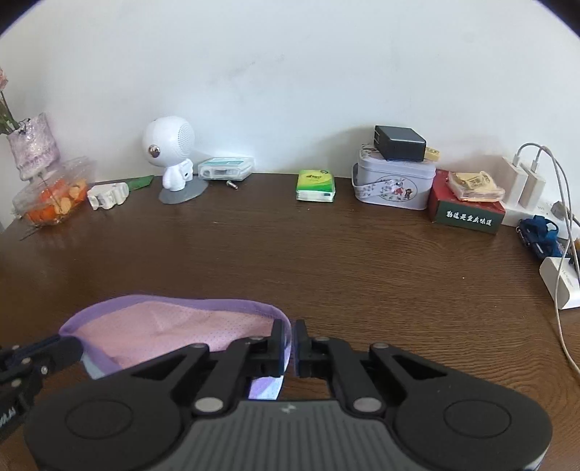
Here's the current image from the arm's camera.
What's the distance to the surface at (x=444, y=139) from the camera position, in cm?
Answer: 32.8 cm
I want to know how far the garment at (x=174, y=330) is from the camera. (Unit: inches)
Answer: 6.2 in
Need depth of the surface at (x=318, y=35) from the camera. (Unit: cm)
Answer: 27.1 cm
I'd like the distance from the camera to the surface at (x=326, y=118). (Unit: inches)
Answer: 14.2 in
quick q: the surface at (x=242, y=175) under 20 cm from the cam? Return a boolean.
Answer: false
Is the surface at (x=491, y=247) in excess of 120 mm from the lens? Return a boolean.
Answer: true
